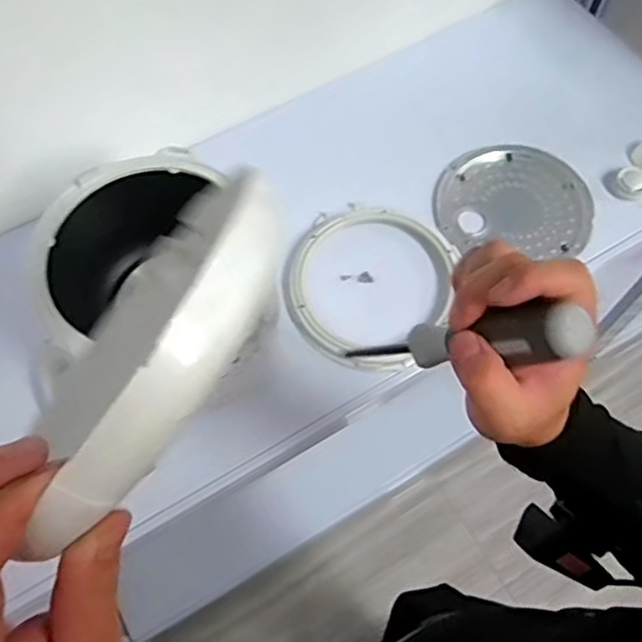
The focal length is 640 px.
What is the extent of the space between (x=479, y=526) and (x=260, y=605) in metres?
0.560

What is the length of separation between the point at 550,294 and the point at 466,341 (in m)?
0.050

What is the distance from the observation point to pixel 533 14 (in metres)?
0.980

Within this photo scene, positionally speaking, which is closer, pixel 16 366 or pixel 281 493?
pixel 16 366

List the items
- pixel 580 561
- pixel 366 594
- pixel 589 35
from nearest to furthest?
pixel 580 561 < pixel 589 35 < pixel 366 594

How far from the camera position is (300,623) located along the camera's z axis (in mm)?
1547

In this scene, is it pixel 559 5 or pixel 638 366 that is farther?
pixel 638 366

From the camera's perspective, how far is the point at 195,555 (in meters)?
1.333

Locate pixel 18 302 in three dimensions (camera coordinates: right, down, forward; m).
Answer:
(-0.372, -0.023, 0.785)

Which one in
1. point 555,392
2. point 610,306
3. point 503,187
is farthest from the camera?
point 610,306

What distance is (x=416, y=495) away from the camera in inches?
62.11

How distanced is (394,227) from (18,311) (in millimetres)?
470

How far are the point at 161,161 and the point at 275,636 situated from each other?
129.6 centimetres

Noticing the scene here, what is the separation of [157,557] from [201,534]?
0.321 feet

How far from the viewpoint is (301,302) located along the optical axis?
2.341ft

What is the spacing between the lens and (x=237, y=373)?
707 mm

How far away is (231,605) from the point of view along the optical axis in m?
1.510

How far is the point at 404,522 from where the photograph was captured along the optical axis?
158.5 centimetres

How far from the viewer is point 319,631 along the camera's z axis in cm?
155.6

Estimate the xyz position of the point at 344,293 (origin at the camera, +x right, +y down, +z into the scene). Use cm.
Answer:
(2.7, -3.2, 73.2)

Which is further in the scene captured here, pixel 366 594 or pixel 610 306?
pixel 366 594

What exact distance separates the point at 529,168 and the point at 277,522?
0.910 m

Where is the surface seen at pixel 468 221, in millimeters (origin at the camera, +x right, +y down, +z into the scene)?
(178, -119, 764)
